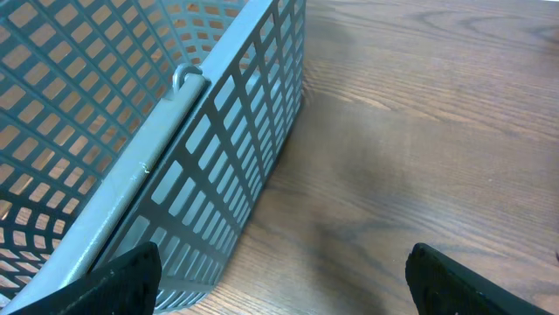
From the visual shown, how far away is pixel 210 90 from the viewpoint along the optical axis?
0.147 metres

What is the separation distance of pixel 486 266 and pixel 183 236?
34.0 centimetres

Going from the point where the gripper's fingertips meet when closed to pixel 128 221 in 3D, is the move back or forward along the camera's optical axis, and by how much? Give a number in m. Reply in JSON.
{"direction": "forward", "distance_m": 0.024}

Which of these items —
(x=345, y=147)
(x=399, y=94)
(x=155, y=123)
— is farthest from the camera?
(x=399, y=94)

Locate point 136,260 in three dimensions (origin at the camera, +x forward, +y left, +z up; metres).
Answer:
(0.083, 0.043, -0.030)

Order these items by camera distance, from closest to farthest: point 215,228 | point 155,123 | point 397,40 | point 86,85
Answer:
point 155,123 → point 215,228 → point 86,85 → point 397,40

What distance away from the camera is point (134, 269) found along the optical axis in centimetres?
8.1

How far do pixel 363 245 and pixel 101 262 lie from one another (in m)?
0.309

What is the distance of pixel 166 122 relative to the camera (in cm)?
13.0

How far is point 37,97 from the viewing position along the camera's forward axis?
1.018 ft

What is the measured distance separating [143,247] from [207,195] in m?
0.132

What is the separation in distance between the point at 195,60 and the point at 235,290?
0.375 metres

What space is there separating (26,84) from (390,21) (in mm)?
594

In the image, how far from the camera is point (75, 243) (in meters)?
0.105

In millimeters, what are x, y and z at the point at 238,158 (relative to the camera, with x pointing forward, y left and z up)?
(254, 39, -1)

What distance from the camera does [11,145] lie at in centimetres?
30.0

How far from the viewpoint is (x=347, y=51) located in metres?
0.539

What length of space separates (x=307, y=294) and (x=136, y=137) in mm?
289

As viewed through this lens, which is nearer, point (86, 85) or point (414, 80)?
point (86, 85)

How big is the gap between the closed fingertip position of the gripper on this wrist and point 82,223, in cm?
7.8

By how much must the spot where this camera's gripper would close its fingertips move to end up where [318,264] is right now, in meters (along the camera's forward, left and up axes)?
(0.257, -0.046, -0.099)

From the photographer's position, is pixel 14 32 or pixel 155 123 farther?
pixel 14 32

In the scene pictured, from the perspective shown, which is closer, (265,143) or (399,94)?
(265,143)

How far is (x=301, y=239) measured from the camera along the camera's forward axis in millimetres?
370

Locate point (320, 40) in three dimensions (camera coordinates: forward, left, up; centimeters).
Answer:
(56.4, -7.6, 23.3)

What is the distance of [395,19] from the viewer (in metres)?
0.569

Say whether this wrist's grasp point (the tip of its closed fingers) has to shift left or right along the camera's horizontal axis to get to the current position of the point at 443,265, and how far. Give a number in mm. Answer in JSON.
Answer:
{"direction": "right", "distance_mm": 45}
